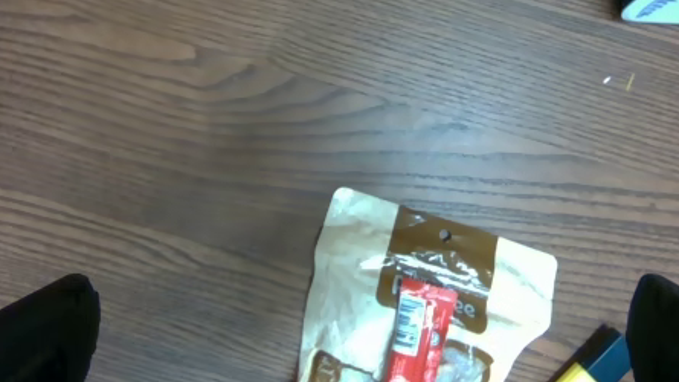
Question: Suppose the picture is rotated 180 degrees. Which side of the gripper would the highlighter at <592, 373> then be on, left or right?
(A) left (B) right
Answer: A

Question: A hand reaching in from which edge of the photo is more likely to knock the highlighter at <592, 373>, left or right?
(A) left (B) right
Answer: B

